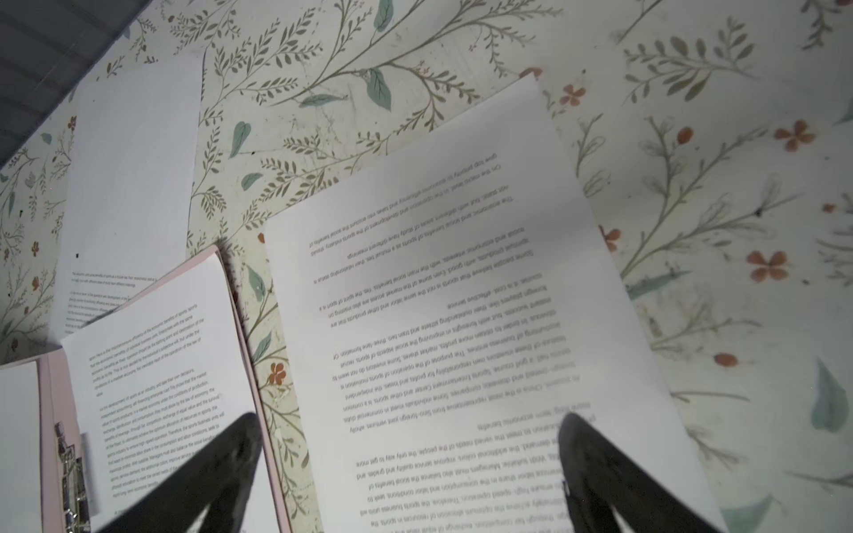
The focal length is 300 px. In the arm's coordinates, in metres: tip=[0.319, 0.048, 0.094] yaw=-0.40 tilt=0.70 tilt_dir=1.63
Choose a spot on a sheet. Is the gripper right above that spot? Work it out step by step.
Sheet: at (460, 324)
Going straight down, the gripper lands at: (459, 375)
Offset right in the picture ≈ 0.002 m
Offset up in the picture ≈ 0.027 m
Picture right, in the arm's axes = (cos(yaw), sin(yaw)) = (cos(-0.40), sin(-0.40)) = (0.921, -0.389)
Picture up, in the arm's axes = (-sin(yaw), cos(yaw)) = (0.389, 0.921)
Move = offset right × picture right + offset up × picture up = 0.002 × (0.921, -0.389) + 0.027 × (0.389, 0.921) = (0.012, 0.024) m
Target = tip + move = (0.319, 0.048) + (0.012, 0.024) = (0.331, 0.072) m
Length of the move = √(0.012² + 0.024²) = 0.027 m
Lined up (within 0.02 m)? 0.027 ≥ 0.02, so no
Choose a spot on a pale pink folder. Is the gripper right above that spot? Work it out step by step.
Pale pink folder: at (57, 409)
Going straight down, the gripper lands at: (459, 375)
Offset right in the picture ≈ -0.397 m
Offset up in the picture ≈ -0.056 m
Picture right, in the arm's axes = (cos(yaw), sin(yaw)) = (cos(-0.40), sin(-0.40)) = (0.921, -0.389)
Picture up, in the arm's axes = (-sin(yaw), cos(yaw)) = (0.389, 0.921)
Move = offset right × picture right + offset up × picture up = -0.397 × (0.921, -0.389) + (-0.056) × (0.389, 0.921) = (-0.387, 0.103) m
Target = tip + move = (0.319, 0.048) + (-0.387, 0.103) = (-0.068, 0.151) m
Length of the move = √((-0.387)² + 0.103²) = 0.400 m
Lined up (within 0.02 m)? 0.400 ≥ 0.02, so no
